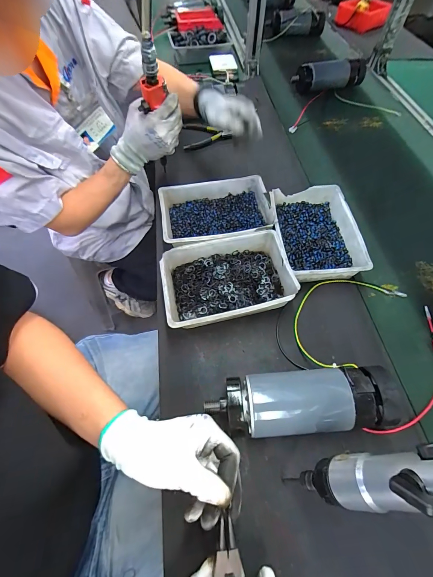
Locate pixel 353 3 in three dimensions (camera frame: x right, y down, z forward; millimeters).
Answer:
(573, -1190, 1085)

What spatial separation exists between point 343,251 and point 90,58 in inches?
24.50

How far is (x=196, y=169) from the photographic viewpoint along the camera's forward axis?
756mm

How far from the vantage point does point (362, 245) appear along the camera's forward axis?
46.0 centimetres

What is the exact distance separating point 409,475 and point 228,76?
1057mm

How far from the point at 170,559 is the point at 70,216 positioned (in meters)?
0.551

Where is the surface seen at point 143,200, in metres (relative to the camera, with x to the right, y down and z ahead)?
(-0.210, -0.258, 0.796)

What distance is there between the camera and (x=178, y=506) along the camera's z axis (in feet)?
1.105

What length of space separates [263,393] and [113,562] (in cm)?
34.8

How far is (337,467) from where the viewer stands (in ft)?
0.850

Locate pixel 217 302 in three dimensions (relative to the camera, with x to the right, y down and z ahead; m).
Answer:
(0.003, 0.022, 0.456)

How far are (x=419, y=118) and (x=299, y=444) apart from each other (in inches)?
37.47

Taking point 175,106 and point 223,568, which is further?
point 175,106

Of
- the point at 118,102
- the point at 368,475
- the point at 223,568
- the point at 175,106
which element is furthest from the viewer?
the point at 118,102

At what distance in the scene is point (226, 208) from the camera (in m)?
0.563

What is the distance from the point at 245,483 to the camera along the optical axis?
346mm

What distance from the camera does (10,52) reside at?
468 mm

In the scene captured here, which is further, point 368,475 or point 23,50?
point 23,50

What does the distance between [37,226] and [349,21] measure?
1518 millimetres

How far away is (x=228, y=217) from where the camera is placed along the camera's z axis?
21.73 inches

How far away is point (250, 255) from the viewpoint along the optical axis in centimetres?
49.1

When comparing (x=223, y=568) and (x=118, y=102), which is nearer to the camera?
(x=223, y=568)

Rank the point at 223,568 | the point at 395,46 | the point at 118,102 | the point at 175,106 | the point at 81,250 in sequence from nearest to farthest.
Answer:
the point at 223,568 < the point at 175,106 < the point at 118,102 < the point at 81,250 < the point at 395,46
